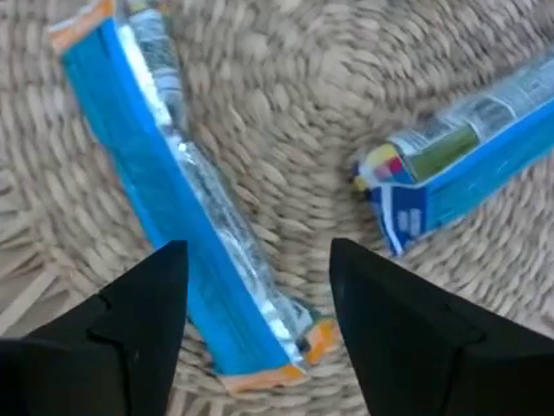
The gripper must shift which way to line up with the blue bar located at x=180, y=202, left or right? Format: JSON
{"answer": "left"}
